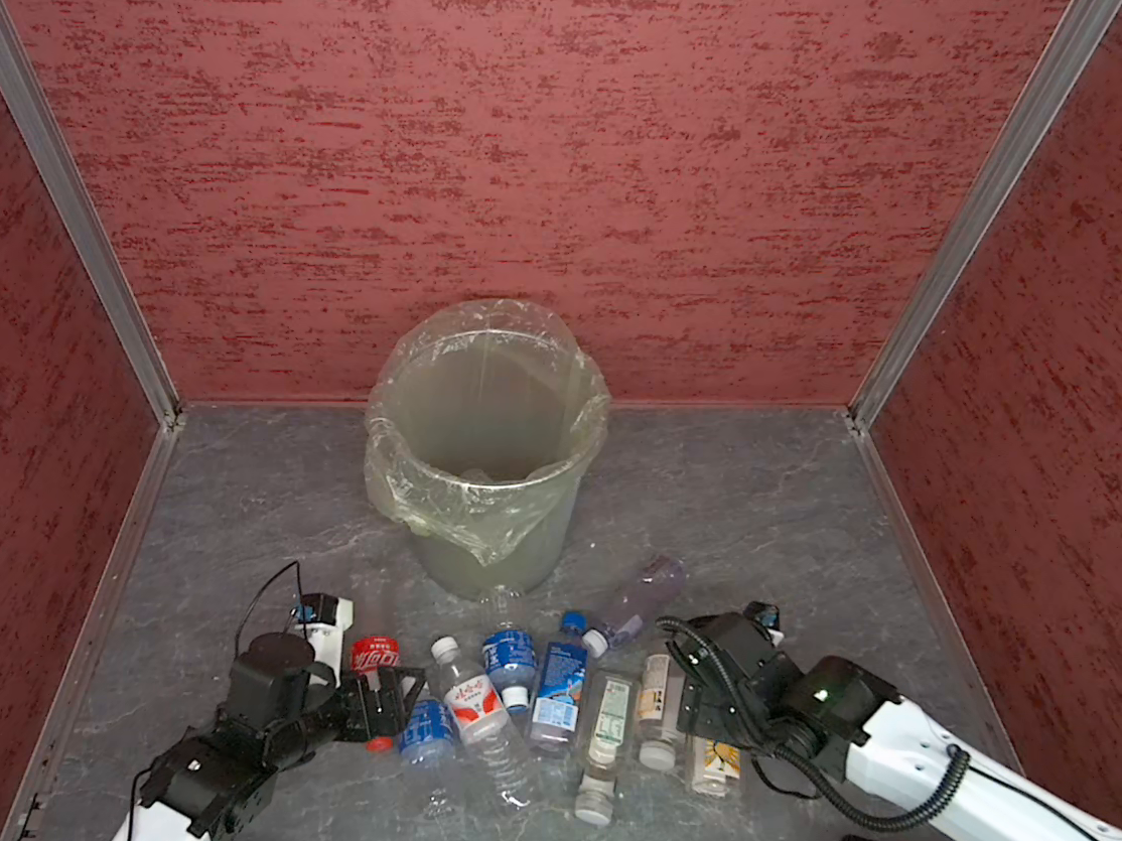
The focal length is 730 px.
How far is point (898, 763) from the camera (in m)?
0.52
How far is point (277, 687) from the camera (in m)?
0.61
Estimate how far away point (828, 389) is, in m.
1.24
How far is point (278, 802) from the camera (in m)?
0.84
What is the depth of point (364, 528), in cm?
108.6
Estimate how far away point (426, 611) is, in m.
1.00
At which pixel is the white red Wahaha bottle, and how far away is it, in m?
(473, 703), 0.852 m
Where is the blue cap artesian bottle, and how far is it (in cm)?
(564, 667), 87.8 cm
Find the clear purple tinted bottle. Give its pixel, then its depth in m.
(660, 584), 1.007 m
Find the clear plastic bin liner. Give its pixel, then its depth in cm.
(480, 410), 100.6 cm
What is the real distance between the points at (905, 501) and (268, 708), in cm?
103.6
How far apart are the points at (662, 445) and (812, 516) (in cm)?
25.0
